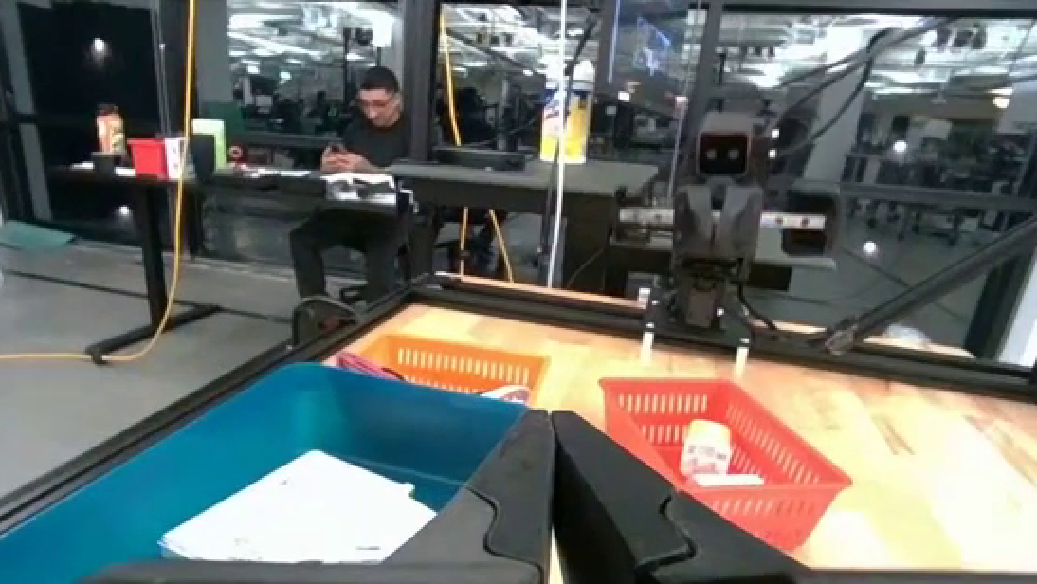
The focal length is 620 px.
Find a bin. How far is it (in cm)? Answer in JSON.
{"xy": [414, 431], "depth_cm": 43.3}
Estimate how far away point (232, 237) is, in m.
3.928
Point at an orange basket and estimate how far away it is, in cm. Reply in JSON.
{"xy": [654, 404], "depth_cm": 49.1}
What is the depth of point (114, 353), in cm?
265.9
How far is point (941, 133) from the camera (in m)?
2.944
